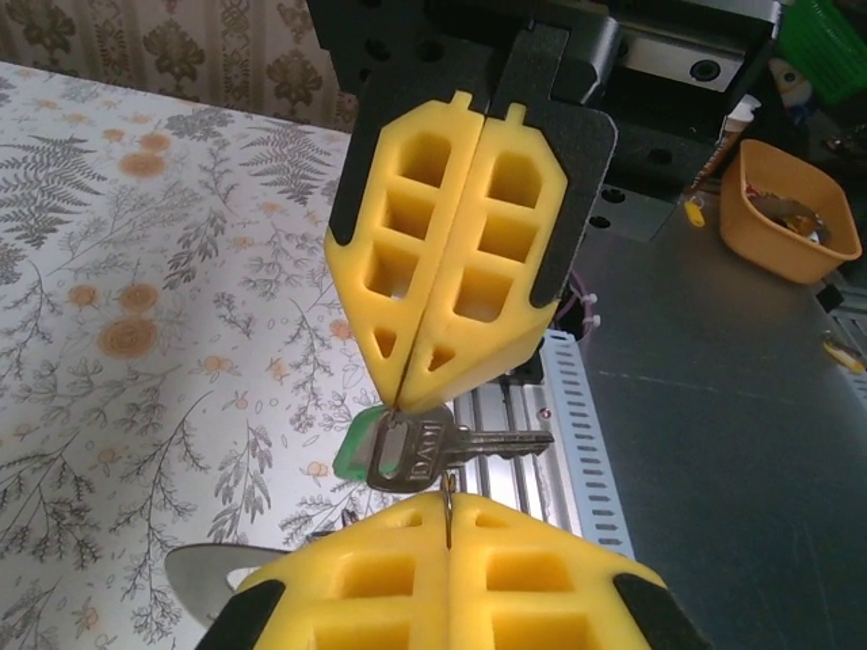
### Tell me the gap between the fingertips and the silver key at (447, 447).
1.2 in.

